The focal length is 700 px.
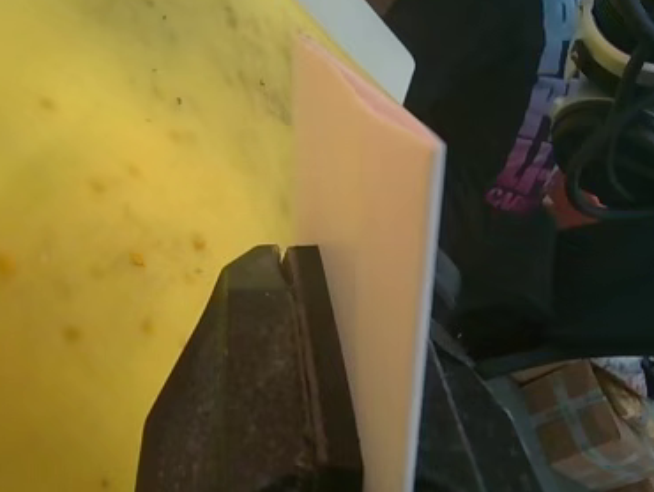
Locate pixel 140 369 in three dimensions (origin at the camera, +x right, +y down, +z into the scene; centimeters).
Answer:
(-4.7, 3.1, 17.5)

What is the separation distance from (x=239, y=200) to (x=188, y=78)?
56mm

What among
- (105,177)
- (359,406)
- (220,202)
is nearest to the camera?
(359,406)

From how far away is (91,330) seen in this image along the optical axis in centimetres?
16.8

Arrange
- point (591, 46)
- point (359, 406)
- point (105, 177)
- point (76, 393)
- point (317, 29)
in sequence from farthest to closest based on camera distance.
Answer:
point (317, 29) > point (591, 46) > point (105, 177) > point (76, 393) > point (359, 406)

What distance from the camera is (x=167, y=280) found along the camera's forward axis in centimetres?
19.8

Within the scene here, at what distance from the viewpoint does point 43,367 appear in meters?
0.15

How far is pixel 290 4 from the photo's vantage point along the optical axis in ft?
1.33

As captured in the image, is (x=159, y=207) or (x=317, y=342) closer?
(x=317, y=342)

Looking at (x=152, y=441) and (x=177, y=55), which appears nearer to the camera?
(x=152, y=441)

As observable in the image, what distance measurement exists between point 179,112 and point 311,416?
0.21 meters

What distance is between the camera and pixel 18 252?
0.16m

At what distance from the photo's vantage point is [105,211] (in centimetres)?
19.2

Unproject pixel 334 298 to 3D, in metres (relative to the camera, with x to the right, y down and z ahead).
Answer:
(0.001, 0.005, 0.070)

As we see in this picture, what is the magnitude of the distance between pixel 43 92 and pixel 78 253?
2.09 inches

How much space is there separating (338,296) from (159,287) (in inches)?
5.34

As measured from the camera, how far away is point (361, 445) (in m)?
0.06

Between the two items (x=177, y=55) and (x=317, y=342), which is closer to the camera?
(x=317, y=342)

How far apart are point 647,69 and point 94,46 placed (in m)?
0.21

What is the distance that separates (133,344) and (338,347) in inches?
4.80

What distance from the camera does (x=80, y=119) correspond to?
203mm

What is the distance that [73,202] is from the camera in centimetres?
18.4

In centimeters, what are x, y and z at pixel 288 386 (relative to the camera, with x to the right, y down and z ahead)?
(-0.3, 1.3, 6.3)
